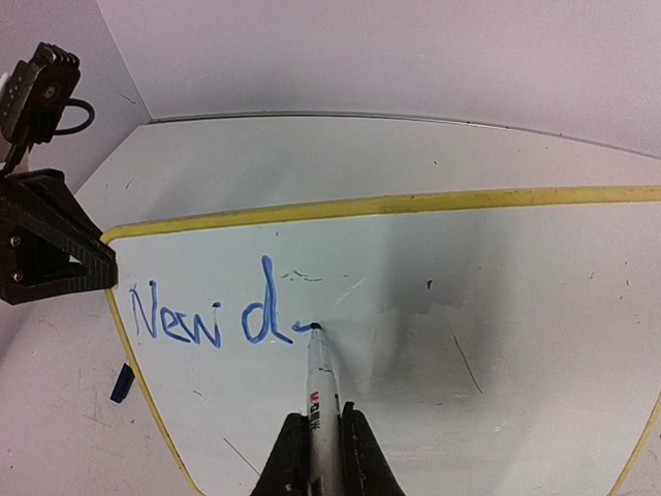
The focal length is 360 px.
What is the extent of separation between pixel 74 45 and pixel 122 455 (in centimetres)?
73.3

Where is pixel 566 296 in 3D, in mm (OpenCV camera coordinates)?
(96, 17, 118)

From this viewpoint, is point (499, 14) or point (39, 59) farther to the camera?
point (499, 14)

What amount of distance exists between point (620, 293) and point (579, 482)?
0.127 metres

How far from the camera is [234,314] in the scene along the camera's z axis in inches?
5.92

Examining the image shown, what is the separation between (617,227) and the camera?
0.346 ft

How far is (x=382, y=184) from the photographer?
1.402ft

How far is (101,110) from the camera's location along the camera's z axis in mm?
636

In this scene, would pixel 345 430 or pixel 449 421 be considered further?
pixel 449 421

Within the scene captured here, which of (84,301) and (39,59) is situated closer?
(39,59)

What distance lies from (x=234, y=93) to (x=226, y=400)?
0.618 metres

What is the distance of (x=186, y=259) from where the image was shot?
147mm

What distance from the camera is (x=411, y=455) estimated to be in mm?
156

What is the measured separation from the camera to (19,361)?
355 mm

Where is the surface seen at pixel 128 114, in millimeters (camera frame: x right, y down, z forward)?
(-456, -323, 711)

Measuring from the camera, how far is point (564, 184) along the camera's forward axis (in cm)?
37.0

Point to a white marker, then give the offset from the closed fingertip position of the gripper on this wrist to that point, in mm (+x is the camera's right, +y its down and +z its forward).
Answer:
[321, 388], offset (-3, -9, 10)

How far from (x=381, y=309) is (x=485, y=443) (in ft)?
0.306
